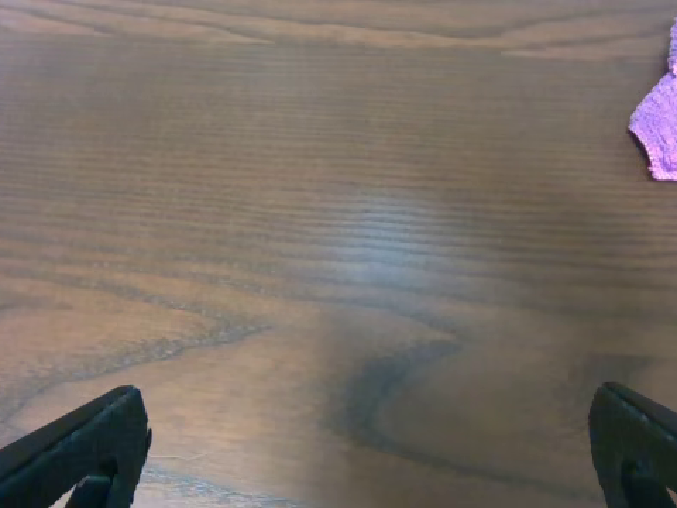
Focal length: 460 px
1. Where along the depth axis is the surface at 381,422, counting from the camera?
a. 17.4cm
b. 4.8cm
c. 2.5cm
d. 9.1cm
a
2. Would you say the surface at 412,487 or the surface at 160,223 is farther from the camera?
a. the surface at 160,223
b. the surface at 412,487
a
3. depth of the surface at 285,264
a. 11.3cm
b. 20.8cm
b
4. The surface at 526,175 or the surface at 119,449: which one is nearer the camera?
a. the surface at 119,449
b. the surface at 526,175
a
5. What's the camera depth reading for the surface at 76,360?
a. 36.3cm
b. 19.2cm
b
6. How far is the surface at 381,422 to the surface at 412,487?
2.5cm
